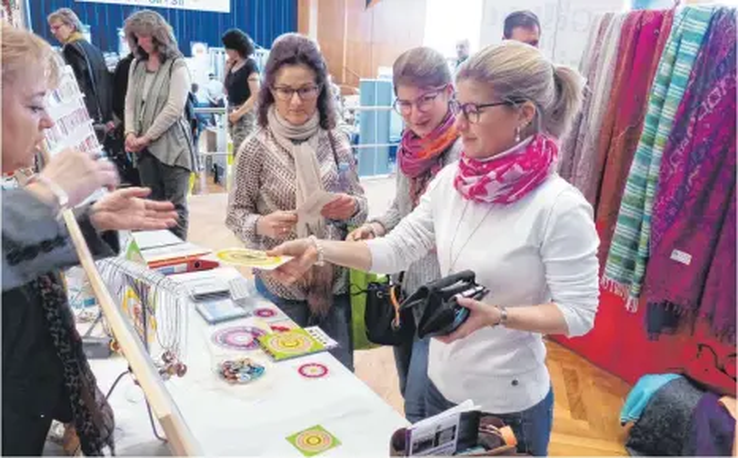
(1) Can you estimate how far the black wallet near (444, 303) is from the hanging scarf near (650, 156)? Report lengths in m. Answer in JSON.
Solution: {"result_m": 1.58}
(2) Can you estimate how far the pink patterned scarf near (507, 171) is from the surface at (513, 102)? Report lengths in m. Answer in JSON.
Solution: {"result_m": 0.14}
(3) Can you estimate how far the beige knit scarf near (304, 189) is from the purple scarf near (425, 154)? Report lengths in m. Answer in JSON.
Solution: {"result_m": 0.34}
(4) Can you estimate how far the surface at (697, 225) is from the surface at (686, 252)? Report lengths in m. Answer in JSON.
Solution: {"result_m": 0.10}
(5) From where this photo was taken, how far away is the beige knit scarf near (304, 189)? Report lengths in m. Answer in JSON.
Solution: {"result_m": 2.44}
